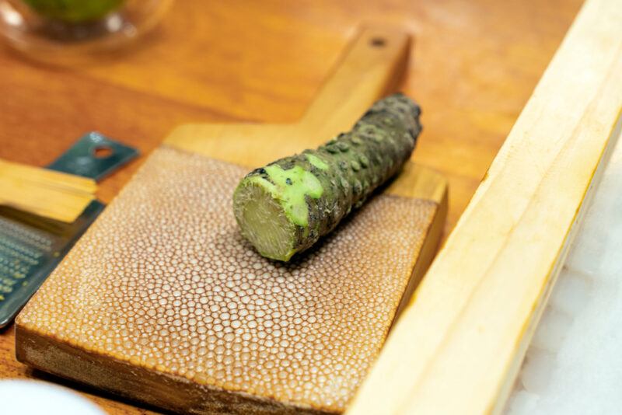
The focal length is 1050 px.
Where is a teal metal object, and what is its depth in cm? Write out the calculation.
Location: (94, 157)
Endpoints: (47, 166), (137, 150)
Span in pixels = √((137 - 47)² + (166 - 150)²) = 91 px
Actual span ≈ 4.1 cm
Depth = focal length · actual span / span in pixels = 1050 · 4.1 / 91 = 47.3 cm
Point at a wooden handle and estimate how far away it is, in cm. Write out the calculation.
Location: (358, 81)
Endpoints: (309, 137), (402, 32)
Span in pixels = √((402 - 309)² + (137 - 32)²) = 140 px
Actual span ≈ 6.7 cm
Depth = focal length · actual span / span in pixels = 1050 · 6.7 / 140 = 50.2 cm
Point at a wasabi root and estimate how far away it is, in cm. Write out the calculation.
Location: (325, 181)
Endpoints: (246, 237), (420, 113)
Span in pixels = √((420 - 246)² + (237 - 113)²) = 214 px
Actual span ≈ 8.0 cm
Depth = focal length · actual span / span in pixels = 1050 · 8.0 / 214 = 39.3 cm
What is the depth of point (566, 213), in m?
0.35
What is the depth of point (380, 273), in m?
0.39
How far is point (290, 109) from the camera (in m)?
0.52
